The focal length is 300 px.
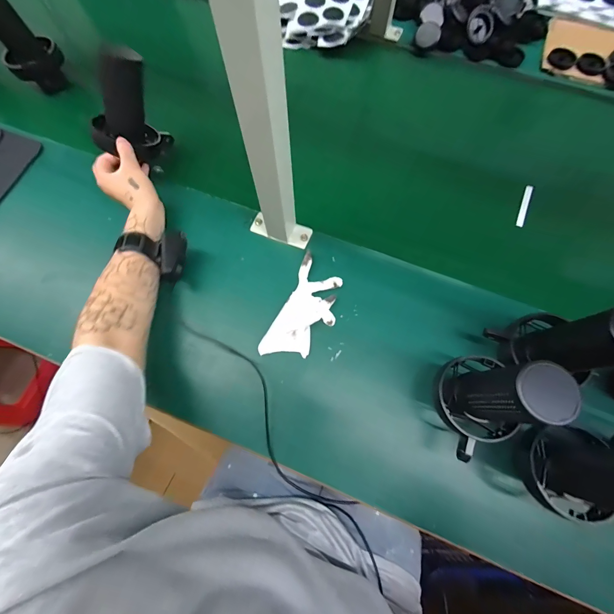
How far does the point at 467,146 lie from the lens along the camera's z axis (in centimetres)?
74.6

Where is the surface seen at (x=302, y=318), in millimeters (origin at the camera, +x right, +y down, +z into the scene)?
(-7, 18, 439)

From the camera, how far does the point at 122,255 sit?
0.40 metres

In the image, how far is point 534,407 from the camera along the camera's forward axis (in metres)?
0.25

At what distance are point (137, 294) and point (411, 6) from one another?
82.4 cm

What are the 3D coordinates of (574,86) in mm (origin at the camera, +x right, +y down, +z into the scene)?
(533, -439, 587)

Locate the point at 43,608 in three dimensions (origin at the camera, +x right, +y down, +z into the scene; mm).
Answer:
(-131, 150, 147)

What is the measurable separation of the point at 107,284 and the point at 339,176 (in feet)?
2.51

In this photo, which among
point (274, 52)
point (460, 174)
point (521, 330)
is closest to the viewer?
point (274, 52)

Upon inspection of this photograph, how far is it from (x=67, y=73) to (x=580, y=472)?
42.85 inches

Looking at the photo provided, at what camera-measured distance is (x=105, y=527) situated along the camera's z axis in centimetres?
19.3

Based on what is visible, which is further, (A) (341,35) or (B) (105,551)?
(A) (341,35)

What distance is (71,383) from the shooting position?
0.28 m

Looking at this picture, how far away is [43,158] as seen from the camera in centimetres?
54.4

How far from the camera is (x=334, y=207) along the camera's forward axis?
97.0 cm

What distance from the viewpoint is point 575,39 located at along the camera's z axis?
60.2cm

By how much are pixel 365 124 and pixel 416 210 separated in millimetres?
278

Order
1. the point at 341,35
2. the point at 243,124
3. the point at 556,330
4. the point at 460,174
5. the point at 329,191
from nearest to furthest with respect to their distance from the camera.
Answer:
the point at 243,124, the point at 556,330, the point at 341,35, the point at 460,174, the point at 329,191

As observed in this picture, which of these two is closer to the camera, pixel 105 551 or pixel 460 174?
pixel 105 551

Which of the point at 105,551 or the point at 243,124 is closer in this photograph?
the point at 105,551

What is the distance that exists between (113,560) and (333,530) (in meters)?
0.33

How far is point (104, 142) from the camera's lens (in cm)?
47.3

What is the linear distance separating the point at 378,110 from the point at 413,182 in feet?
0.70
